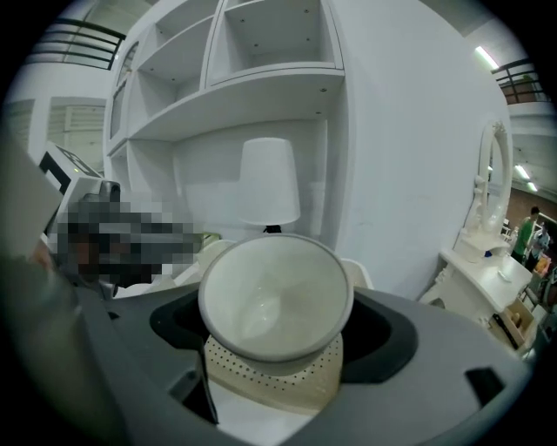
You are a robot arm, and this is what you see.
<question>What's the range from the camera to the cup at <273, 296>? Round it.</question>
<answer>10 cm.</answer>
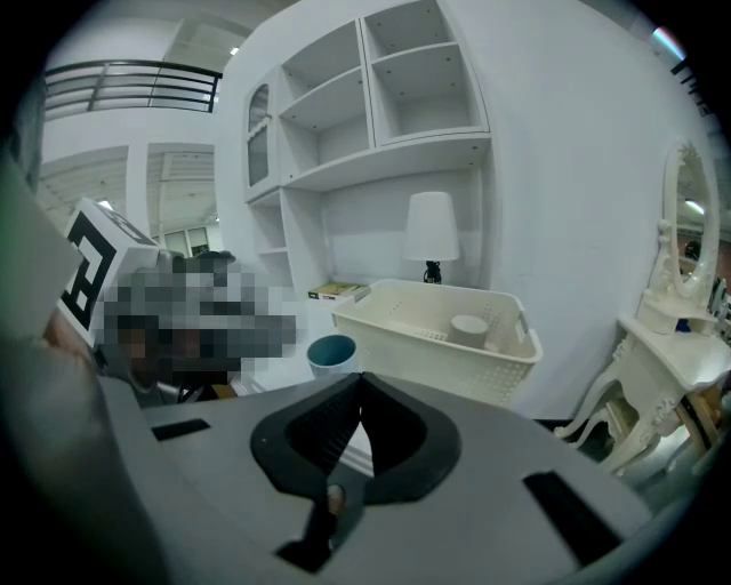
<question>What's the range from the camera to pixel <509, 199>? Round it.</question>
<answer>29 cm.</answer>
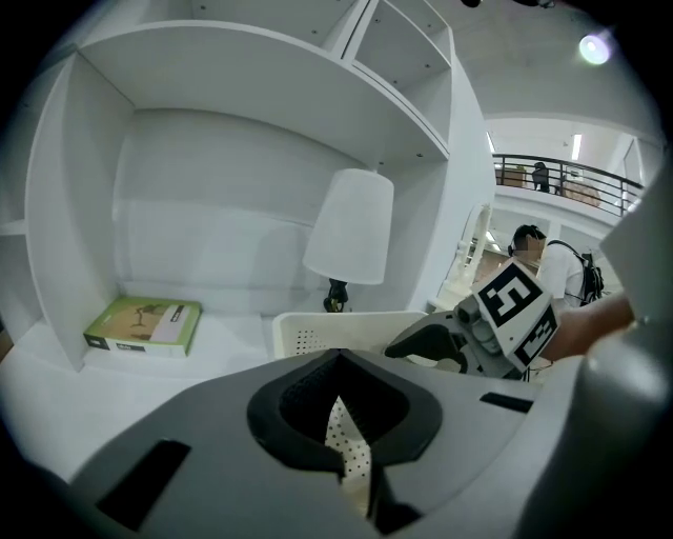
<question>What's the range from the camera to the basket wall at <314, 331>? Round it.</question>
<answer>26 cm.</answer>
